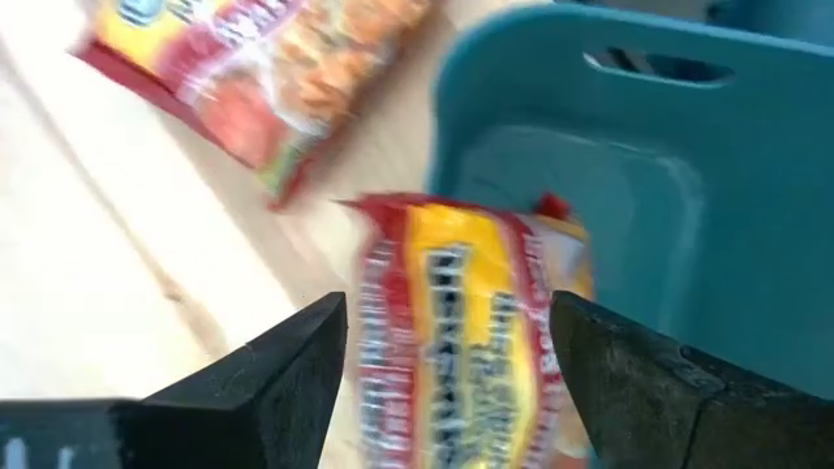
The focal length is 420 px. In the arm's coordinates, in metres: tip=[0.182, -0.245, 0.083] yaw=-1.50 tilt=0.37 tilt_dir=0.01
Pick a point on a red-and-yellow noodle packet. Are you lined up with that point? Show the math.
Red-and-yellow noodle packet: pixel (469, 326)
Where the gripper would land: (453, 304)
Error right in the image ≈ 0.005 m
Error up in the image ≈ -0.007 m
Image right, in the arm's axes = (cos(yaw), sin(yaw)) = (cos(-1.50), sin(-1.50)) = (0.071, -0.997)
Image up, in the arm's axes = (-sin(yaw), cos(yaw)) = (0.997, 0.071)
Move = error right × image right + error up × image up = 0.005 × (0.071, -0.997) + (-0.007) × (0.997, 0.071) = (-0.007, -0.005) m
New position = tip + move = (0.182, -0.245) + (-0.007, -0.005) = (0.175, -0.250) m
Distance to move = √((-0.007)² + (-0.005)²) = 0.009 m
Lined up (within 0.02 m)? 0.009 < 0.02, so yes
